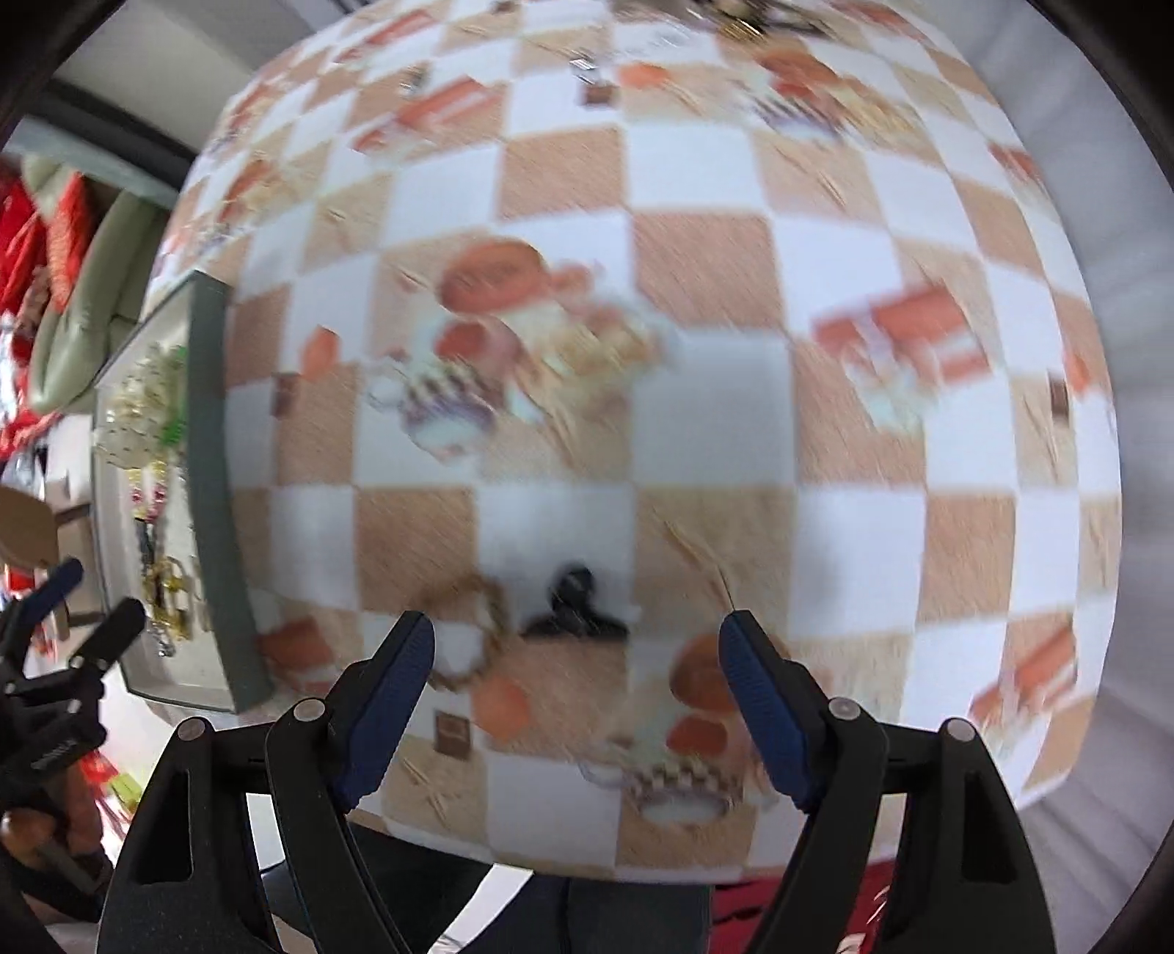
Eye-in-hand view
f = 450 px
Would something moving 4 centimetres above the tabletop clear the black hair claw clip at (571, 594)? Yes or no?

Yes

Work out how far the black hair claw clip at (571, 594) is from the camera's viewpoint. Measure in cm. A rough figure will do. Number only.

17

